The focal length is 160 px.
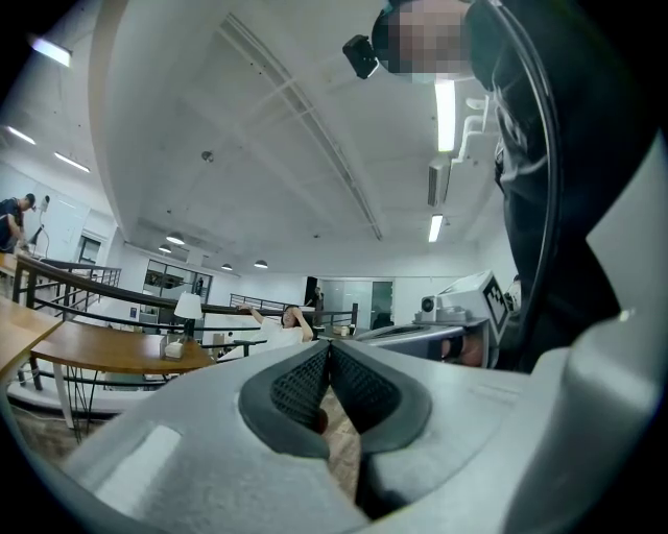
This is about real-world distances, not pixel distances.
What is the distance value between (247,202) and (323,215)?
215.6 centimetres

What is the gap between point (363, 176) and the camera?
2.705 meters

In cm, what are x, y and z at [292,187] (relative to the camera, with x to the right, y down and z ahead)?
(-89.6, -178.7, 330.5)

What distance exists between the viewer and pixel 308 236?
5796mm

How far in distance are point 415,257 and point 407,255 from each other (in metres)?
0.278

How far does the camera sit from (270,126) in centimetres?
190.2

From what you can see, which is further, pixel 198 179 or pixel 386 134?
pixel 198 179

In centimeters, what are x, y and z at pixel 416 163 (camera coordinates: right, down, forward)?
(145.6, -176.8, 223.9)

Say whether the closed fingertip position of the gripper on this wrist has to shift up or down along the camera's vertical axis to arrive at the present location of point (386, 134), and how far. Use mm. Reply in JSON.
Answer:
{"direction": "up", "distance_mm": 2008}

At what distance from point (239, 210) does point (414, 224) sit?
5.193 m

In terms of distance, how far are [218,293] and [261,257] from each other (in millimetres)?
2866

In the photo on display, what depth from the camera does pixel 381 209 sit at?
3.697 m

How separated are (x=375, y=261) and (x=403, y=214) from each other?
1.989 meters

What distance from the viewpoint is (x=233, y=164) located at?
8.557ft

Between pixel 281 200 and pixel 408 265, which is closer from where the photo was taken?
pixel 281 200

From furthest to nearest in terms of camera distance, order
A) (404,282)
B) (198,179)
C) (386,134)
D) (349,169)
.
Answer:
(404,282) > (198,179) > (349,169) > (386,134)

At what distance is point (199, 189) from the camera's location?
323.5cm

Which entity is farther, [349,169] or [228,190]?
[228,190]

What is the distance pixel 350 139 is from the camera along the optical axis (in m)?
2.008

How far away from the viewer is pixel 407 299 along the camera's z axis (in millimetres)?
4642

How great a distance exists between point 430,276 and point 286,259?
214.23 inches

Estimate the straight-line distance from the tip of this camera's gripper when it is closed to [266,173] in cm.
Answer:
372.4

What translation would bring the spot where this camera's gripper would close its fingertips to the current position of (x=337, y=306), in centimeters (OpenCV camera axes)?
(21.8, 166.4, 642.7)

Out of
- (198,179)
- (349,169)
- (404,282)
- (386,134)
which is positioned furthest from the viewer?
(404,282)

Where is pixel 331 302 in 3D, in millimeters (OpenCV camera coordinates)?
(-39, 1602, 6627)

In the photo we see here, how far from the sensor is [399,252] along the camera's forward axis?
16.422 ft

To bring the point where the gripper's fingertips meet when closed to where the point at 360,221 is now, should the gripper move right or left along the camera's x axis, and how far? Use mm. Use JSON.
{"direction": "right", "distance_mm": 829}
